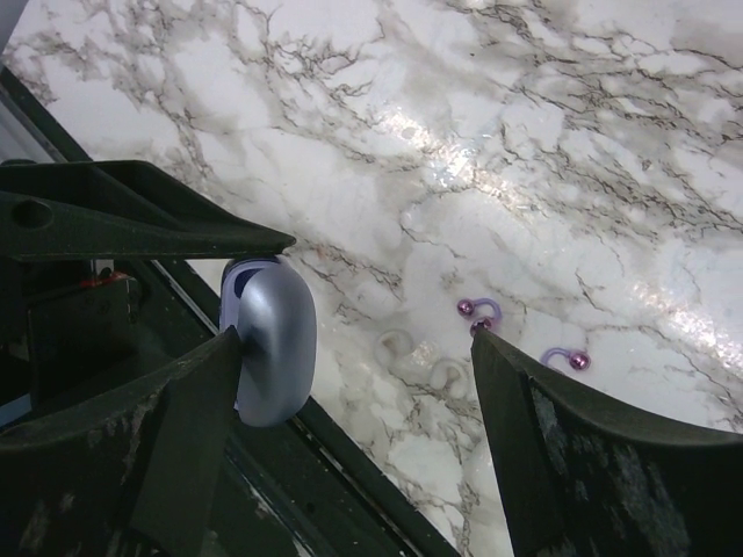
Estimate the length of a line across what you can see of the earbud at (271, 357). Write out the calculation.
Actual size ≈ 6.1 cm
Opposite edges: (262, 258), (277, 422)
Apparent size = √((277 − 262)² + (422 − 258)²) = 165 px
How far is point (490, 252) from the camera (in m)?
0.312
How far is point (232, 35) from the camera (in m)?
0.397
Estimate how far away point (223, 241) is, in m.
0.156
